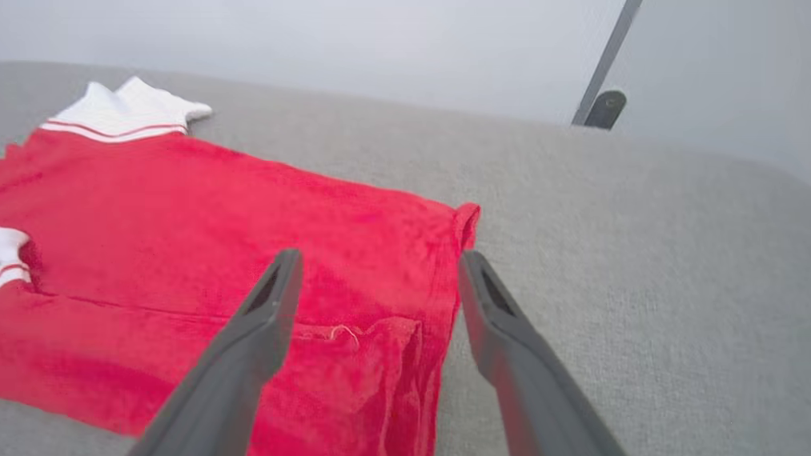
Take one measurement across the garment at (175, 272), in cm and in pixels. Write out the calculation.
Actual size: about 22.4 cm
Opposite edges: (128, 434), (213, 145)
Size in pixels = sqrt((213 - 128)^2 + (434 - 145)^2) = 301 px
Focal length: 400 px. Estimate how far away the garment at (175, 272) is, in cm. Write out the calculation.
Depth = focal length * actual size / size in pixels = 400 * 22.4 / 301 = 29.8 cm
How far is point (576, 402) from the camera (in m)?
0.062
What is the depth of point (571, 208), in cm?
32.4
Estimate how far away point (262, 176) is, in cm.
33.3
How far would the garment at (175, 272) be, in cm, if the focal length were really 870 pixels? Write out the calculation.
Depth = focal length * actual size / size in pixels = 870 * 22.4 / 301 = 64.7 cm
